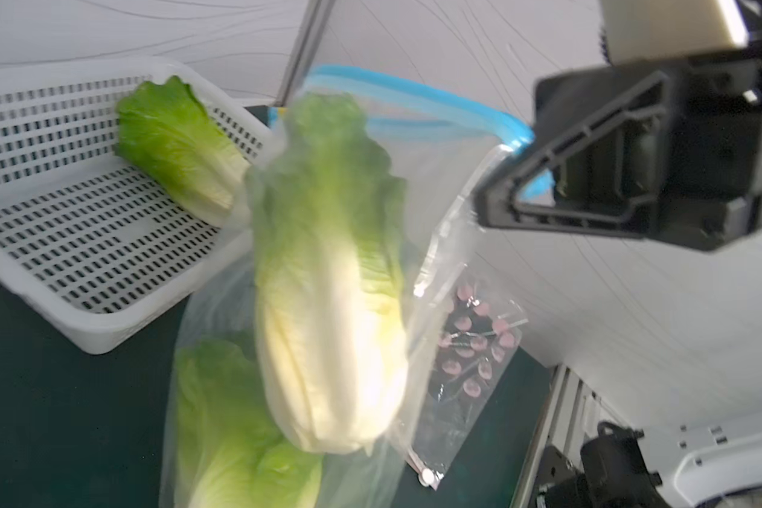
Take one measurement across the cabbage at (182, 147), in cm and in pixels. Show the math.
Actual size ≈ 9.3 cm
Opposite edges: (156, 180), (209, 117)
Size in the image = √((209 − 156)² + (180 − 117)²) = 82 px
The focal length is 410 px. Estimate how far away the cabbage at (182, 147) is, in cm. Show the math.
Distance = focal length × actual size / size in the image = 410 × 9.3 / 82 = 46.5 cm
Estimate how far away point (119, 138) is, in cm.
45.1
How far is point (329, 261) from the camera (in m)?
0.147
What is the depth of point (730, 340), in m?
0.602
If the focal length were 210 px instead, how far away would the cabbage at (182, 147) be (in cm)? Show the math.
Distance = focal length × actual size / size in the image = 210 × 9.3 / 82 = 23.8 cm
